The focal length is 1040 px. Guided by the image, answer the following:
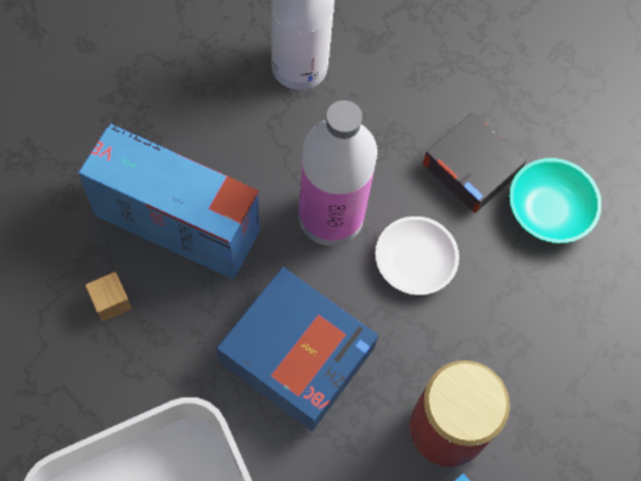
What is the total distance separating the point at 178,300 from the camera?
102.7 cm

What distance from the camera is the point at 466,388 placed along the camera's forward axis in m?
0.89

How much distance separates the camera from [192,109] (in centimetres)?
110.7

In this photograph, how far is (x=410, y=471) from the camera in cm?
97.4

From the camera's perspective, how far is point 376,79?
1131 millimetres

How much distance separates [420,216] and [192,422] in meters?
0.31

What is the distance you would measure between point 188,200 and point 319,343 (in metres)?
0.18

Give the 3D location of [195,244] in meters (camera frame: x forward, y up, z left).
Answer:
(0.995, -0.004, 0.119)

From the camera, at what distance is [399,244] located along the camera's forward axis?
1.05 meters

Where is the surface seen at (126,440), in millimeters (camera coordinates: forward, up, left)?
(958, -182, 177)

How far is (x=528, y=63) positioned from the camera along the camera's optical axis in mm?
1148

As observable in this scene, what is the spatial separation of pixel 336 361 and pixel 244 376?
0.09 meters

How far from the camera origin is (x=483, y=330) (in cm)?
102.9

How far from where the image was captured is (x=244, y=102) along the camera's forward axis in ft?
3.65

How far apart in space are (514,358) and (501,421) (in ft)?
0.48

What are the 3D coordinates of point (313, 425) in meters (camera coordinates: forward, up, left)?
(0.958, -0.170, 0.007)
